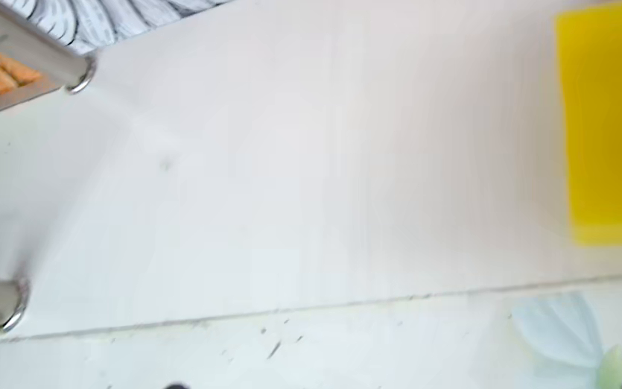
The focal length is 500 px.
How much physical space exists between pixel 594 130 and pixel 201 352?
28.3cm

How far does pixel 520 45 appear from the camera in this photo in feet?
0.75

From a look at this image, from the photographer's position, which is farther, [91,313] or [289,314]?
[91,313]

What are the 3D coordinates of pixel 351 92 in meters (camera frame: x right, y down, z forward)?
(0.023, -0.053, 0.277)

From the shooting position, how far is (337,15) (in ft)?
0.98

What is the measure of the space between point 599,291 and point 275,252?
0.543 feet

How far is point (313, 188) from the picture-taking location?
0.27m

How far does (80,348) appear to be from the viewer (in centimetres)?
42.5

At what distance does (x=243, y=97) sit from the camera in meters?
0.32

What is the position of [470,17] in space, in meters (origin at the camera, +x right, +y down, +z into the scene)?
(0.085, -0.088, 0.249)

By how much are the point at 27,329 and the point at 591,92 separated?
344 millimetres

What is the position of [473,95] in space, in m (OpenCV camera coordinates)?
(0.081, -0.045, 0.236)

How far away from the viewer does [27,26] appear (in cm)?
37.7

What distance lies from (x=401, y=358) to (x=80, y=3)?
0.43 meters

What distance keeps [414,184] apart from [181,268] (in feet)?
0.46

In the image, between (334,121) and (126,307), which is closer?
(334,121)

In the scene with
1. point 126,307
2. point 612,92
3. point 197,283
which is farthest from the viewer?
point 126,307

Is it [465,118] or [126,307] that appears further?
[126,307]

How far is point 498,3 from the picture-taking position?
0.24 metres

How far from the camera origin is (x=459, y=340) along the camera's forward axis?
10.71 inches

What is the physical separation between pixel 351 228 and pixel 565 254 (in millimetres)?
101

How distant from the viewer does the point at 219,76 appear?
340 millimetres

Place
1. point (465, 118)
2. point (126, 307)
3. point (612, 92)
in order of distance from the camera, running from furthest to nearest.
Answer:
point (126, 307) > point (465, 118) > point (612, 92)
